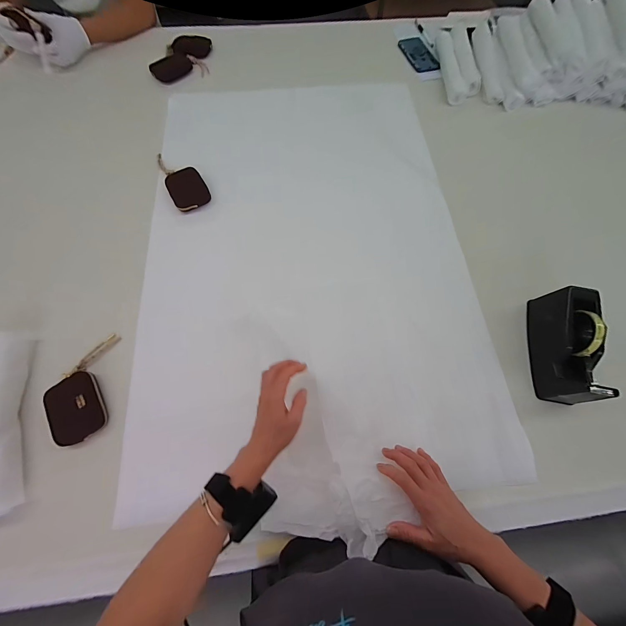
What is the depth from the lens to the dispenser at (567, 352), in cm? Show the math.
Opposite edges: (557, 290), (579, 403)
True size across the view ≈ 21.0 cm
Apparent size = sqrt((579 - 557)^2 + (403 - 290)^2) = 115 px
Focal length ≈ 270 px
Depth = focal length * true size / apparent size = 270 * 21.0 / 115 = 49.3 cm
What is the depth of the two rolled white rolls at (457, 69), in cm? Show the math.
Opposite edges: (443, 29), (460, 103)
True size across the view ≈ 22.5 cm
Apparent size = sqrt((460 - 443)^2 + (103 - 29)^2) = 76 px
Depth = focal length * true size / apparent size = 270 * 22.5 / 76 = 79.9 cm
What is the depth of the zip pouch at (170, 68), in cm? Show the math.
Opposite edges: (153, 77), (190, 59)
True size across the view ≈ 12.0 cm
Apparent size = sqrt((190 - 153)^2 + (77 - 59)^2) = 41 px
Depth = focal length * true size / apparent size = 270 * 12.0 / 41 = 79.0 cm
